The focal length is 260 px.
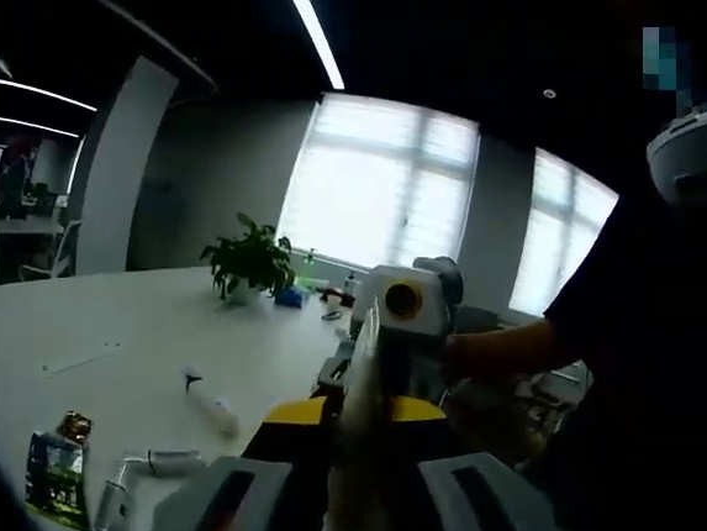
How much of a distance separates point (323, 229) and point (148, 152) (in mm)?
2353

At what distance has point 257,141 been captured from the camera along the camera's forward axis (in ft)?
8.79

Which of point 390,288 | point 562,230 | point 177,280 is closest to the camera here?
point 390,288

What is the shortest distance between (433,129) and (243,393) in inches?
109.96

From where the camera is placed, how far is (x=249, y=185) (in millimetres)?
2692

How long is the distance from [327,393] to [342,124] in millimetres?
2902

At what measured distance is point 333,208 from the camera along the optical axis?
8.490ft

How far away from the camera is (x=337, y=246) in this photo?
8.505 feet

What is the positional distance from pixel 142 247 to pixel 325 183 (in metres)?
2.88

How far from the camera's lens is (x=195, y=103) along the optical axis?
9.281 feet

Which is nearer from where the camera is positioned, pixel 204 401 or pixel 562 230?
pixel 204 401

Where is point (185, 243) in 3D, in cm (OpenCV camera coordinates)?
(-212.1, -29.4, 281.5)

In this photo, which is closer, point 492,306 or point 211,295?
point 211,295

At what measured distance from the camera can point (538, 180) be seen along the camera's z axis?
2186mm

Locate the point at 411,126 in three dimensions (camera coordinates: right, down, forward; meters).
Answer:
(0.608, -1.470, 2.438)

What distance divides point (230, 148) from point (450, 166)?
2.55 m

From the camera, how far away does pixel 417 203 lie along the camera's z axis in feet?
8.07

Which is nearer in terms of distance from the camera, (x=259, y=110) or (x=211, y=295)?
(x=211, y=295)

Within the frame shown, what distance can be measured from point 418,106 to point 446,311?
9.323 feet

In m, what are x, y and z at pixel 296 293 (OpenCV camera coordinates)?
(-0.275, 0.133, 1.240)

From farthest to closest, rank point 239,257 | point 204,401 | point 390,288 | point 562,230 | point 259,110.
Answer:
point 259,110 → point 562,230 → point 239,257 → point 204,401 → point 390,288

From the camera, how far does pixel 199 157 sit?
9.158 feet

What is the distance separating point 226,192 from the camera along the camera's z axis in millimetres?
2734
